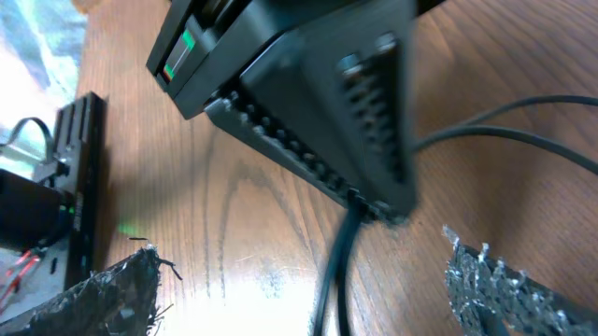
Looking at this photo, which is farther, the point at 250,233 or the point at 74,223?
the point at 74,223

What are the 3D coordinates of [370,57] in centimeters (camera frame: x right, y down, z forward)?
(2.1, -3.1, 8.6)

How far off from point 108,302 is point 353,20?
0.311 feet

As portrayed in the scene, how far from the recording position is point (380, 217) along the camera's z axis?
0.363 ft

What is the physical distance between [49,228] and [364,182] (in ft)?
1.02

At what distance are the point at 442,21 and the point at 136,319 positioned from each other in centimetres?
33.5

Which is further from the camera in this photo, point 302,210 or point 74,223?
point 74,223

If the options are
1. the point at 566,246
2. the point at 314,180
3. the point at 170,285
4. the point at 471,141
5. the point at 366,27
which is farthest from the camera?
the point at 170,285

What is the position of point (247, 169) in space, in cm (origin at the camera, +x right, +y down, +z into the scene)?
(-4.6, 0.3, 28.5)

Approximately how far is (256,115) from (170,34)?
1.34 inches

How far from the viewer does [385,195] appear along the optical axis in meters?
0.10

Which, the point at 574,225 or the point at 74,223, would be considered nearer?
the point at 574,225

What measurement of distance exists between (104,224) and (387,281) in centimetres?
28.5

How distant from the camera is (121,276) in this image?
0.08 m

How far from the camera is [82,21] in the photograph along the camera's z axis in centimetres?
68.2

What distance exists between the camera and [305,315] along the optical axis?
204 millimetres

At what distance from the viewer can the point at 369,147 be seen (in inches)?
3.63

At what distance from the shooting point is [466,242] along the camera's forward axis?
0.19 m

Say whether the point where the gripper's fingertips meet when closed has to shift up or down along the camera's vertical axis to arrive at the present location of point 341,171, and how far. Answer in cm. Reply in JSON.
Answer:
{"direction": "up", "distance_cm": 3.3}

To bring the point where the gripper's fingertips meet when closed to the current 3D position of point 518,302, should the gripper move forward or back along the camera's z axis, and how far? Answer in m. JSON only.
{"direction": "back", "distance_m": 0.026}

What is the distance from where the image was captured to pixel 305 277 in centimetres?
21.7

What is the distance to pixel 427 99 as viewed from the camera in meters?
0.26

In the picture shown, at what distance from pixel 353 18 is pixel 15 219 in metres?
0.32

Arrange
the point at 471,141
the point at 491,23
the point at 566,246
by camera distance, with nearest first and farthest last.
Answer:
the point at 566,246 < the point at 471,141 < the point at 491,23

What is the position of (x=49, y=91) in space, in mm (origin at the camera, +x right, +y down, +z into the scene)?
(-627, -190, 764)

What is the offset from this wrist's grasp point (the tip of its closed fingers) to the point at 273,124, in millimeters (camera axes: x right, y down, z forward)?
(-7, -48, 0)

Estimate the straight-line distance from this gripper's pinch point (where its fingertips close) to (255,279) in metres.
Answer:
0.15
